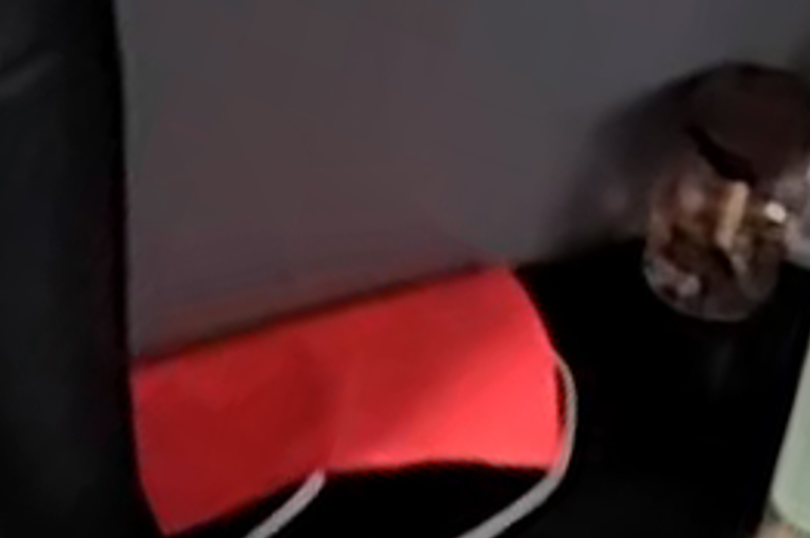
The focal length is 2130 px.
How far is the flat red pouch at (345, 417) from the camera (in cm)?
97.8
